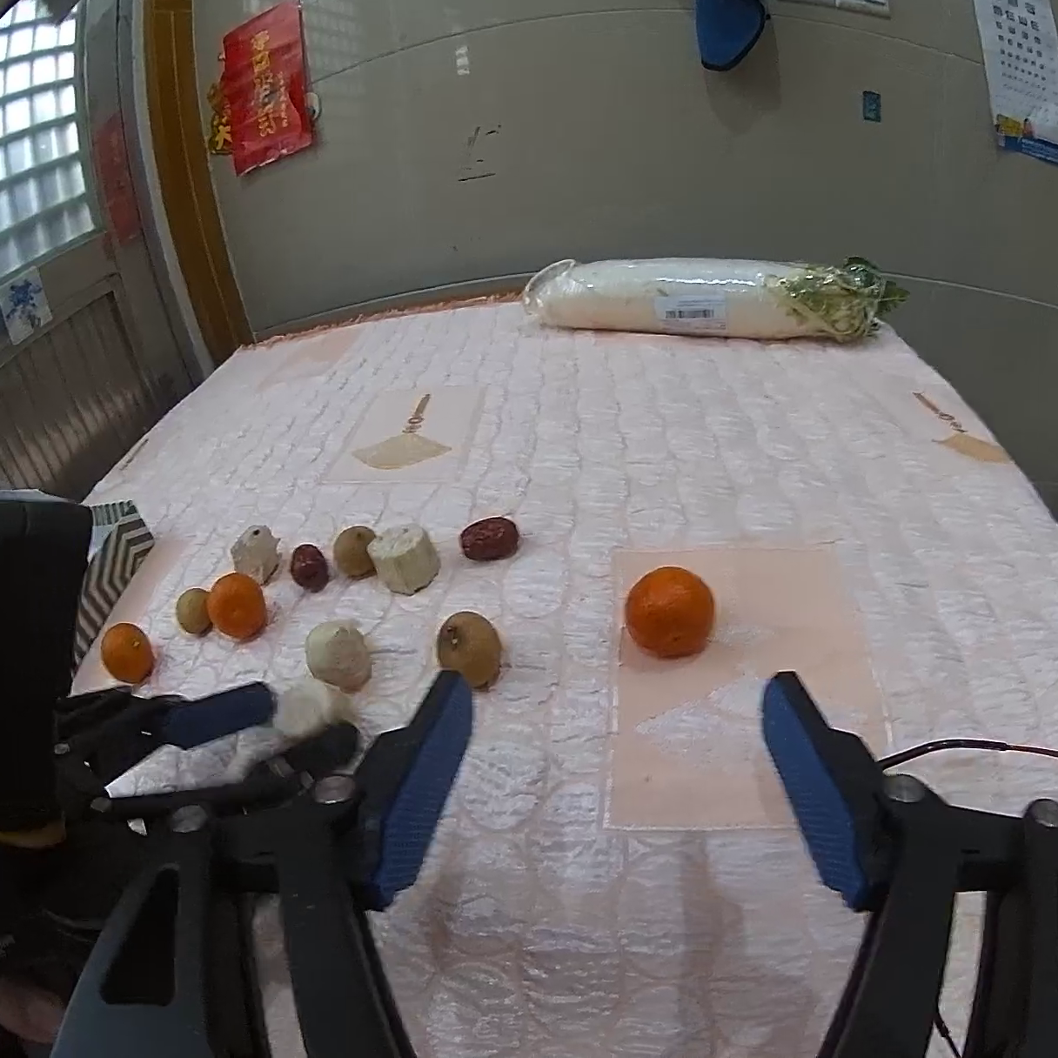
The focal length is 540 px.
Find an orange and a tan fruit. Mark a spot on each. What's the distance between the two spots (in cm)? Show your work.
Orange: pixel (669, 612), depth ≈ 19.2 cm
Tan fruit: pixel (465, 647), depth ≈ 19.3 cm
Gap in the image plane ≈ 7.6 cm
Depth gap = 19.3 - 19.2 = 0.1 cm
Straight-line distance = √(gap in the image plane² + depth gap²) = √(7.6² + 0.1²) = 7.6 cm
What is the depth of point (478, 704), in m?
0.20
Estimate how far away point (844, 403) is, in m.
0.34
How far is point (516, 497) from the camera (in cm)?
29.4
